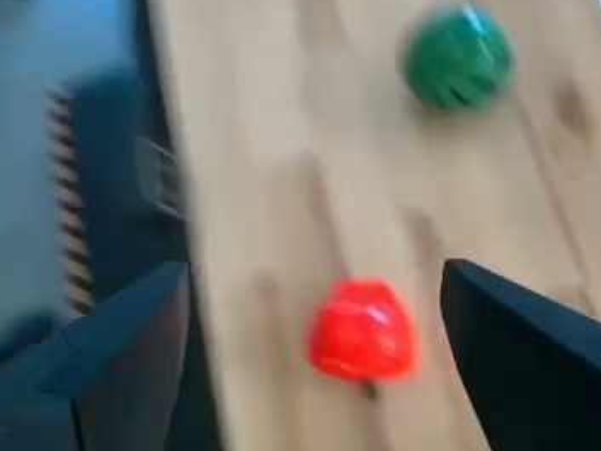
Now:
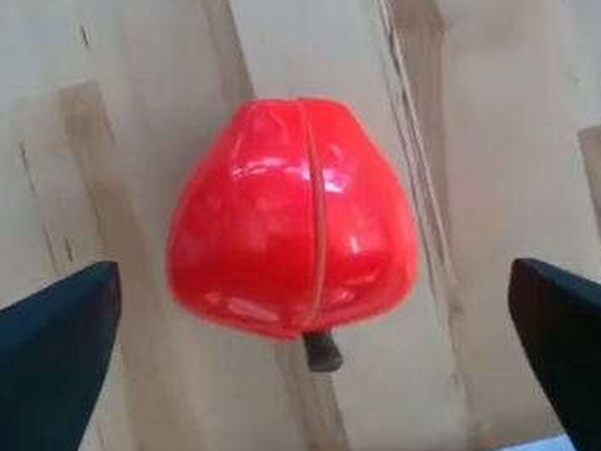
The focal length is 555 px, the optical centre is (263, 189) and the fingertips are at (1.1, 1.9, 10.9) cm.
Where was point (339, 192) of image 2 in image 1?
[381, 320]
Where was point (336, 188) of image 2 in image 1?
[380, 318]
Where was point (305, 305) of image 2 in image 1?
[362, 365]
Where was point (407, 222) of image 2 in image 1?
[410, 332]
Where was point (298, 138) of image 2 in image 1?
[366, 297]
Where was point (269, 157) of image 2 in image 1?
[352, 303]
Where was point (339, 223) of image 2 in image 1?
[380, 332]
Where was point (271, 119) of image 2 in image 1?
[354, 289]
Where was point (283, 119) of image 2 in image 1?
[359, 289]
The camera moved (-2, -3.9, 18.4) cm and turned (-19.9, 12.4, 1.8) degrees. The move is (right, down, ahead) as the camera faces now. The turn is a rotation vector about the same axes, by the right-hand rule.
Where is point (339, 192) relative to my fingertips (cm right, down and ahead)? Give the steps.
Same point in image 1: (381, 320)
Lens distortion: small
Corrected for the turn = (381, 320) rotated by (19.9, -12.4, -1.8) degrees = (258, 121)
Parallax in x = 258 - 339 = -81 px
Pixels from centre = 258 - 263 = -5 px
Depth = (focal length · move right - pixels from centre · move ahead) / parallax = (555 · (-2) - (-5) · 18.4) / (-81) = (-1110 - (-92)) / (-81) = -1018 / (-81) = 12.6 cm
Right of the camera = (x - centre x) · depth / focal length = (339 - 263) · 12.6 / 555 = 1.7 cm
Down from the camera = (y - centre y) · depth / focal length = (192 - 189) · 12.6 / 555 = 0.1 cm
From the fingertips = (right, down, depth) - fingertips = (1.7, 0.1, 12.6) - (1.1, 1.9, 10.9) = (0.6, -1.8, 1.7) cm
Between the fingers? no
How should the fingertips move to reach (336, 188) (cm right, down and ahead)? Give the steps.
Same point in image 1: (380, 318)
Lens distortion: small
Corrected for the turn = (380, 318) rotated by (19.9, -12.4, -1.8) degrees = (257, 120)
Parallax in x = 257 - 336 = -79 px
Pixels from centre = 257 - 263 = -6 px
Depth = (focal length · move right - pixels from centre · move ahead) / parallax = (555 · (-2) - (-6) · 18.4) / (-79) = (-1110 - (-110.4)) / (-79) = -999.6 / (-79) = 12.7 cm
Right of the camera = (x - centre x) · depth / focal length = (336 - 263) · 12.7 / 555 = 1.7 cm
Down from the camera = (y - centre y) · depth / focal length = (188 - 189) · 12.7 / 555 = 0.0 cm
From the fingertips = (right, down, depth) - fingertips = (1.7, 0.0, 12.7) - (1.1, 1.9, 10.9) = (0.6, -1.9, 1.8) cm
Between the fingers? no
